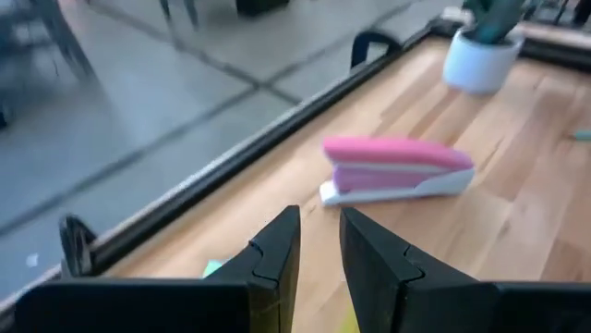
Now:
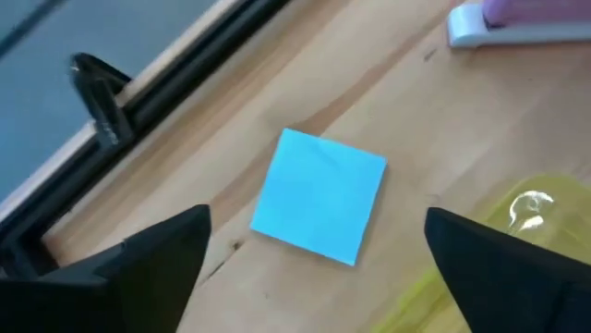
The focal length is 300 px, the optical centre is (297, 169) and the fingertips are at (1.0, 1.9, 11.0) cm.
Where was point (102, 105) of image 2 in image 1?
[75, 245]
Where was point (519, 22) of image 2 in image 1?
[355, 190]
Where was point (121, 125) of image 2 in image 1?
[85, 262]
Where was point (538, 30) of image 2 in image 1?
[368, 195]
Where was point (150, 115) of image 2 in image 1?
[107, 258]
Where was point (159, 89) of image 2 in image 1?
[117, 241]
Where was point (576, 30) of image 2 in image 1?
[389, 194]
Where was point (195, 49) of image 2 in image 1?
[144, 219]
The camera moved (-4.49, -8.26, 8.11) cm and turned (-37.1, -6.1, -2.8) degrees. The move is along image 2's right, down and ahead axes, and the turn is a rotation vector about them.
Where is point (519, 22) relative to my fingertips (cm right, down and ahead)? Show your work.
In image 1: (355, 190)
Lens distortion: small
With the camera's turn undone = (355, 190) rotated by (37.1, 6.1, 2.8) degrees = (409, -25)
Disparity in x = 409 − 519 = -110 px
Pixels from centre = 409 − 297 = 112 px
Depth = (focal length × move right − pixels from centre × move ahead) ÷ disparity = (300 × (-4.49) − 112 × 8.11) ÷ (-110) = (-1347 − 908.32) ÷ (-110) = -2255.32 ÷ (-110) = 20.5 cm
Right of the camera ≈ 15.4 cm
Down from the camera ≈ -10.1 cm
From the fingertips = (right, down, depth) − fingertips = (15.4, -10.1, 20.5) − (1.0, 1.9, 11.0) = (14.4, -12.0, 9.5) cm
Between the fingers? no
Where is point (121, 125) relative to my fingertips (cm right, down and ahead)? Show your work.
In image 1: (85, 262)
Lens distortion: small
With the camera's turn undone = (85, 262) rotated by (37.1, 6.1, 2.8) degrees = (126, 51)
Disparity in y = 51 − 125 = -74 px
Pixels from centre = 51 − 169 = -118 px
Depth = (focal length × move down − pixels from centre × move ahead) ÷ disparity = (300 × (-8.26) − (-118) × 8.11) ÷ (-74) = (-2478 − (-956.98)) ÷ (-74) = -1521.02 ÷ (-74) = 20.6 cm
Right of the camera = (x − centre x) × depth ÷ focal length = (121 − 297) × 20.6 ÷ 300 = -12.1 cm
Down from the camera = (y − centre y) × depth ÷ focal length = (125 − 169) × 20.6 ÷ 300 = -3.0 cm
From the fingertips = (right, down, depth) − fingertips = (-12.1, -3.0, 20.6) − (1.0, 1.9, 11.0) = (-13.1, -4.9, 9.6) cm
Between the fingers? no
